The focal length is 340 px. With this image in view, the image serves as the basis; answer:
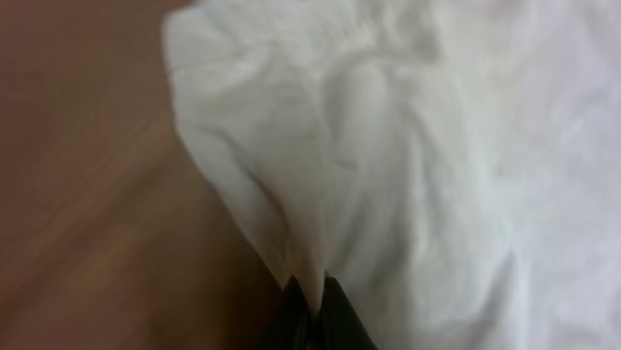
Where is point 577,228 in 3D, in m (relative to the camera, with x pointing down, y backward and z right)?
(0.019, -0.120, 0.095)

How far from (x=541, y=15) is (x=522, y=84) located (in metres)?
0.028

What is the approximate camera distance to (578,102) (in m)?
0.125

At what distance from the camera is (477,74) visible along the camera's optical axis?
127 millimetres

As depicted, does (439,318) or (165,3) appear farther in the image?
(165,3)

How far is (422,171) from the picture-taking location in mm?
122

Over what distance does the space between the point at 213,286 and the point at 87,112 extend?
0.267 feet

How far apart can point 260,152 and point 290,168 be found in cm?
1.2

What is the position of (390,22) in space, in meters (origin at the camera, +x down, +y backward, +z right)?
(-0.058, -0.129, 0.030)

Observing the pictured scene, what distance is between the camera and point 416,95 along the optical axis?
12.5 centimetres

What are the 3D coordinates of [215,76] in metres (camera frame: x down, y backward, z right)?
(-0.037, -0.129, -0.035)

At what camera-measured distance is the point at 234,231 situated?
0.119 metres

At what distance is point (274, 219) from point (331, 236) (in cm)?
2.1

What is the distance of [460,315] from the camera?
4.49 inches

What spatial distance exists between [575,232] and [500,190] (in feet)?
0.098

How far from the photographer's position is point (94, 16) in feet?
0.442

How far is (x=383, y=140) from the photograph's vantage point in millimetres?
124

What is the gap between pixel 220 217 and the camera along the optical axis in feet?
0.394

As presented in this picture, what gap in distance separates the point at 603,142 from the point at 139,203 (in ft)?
0.557
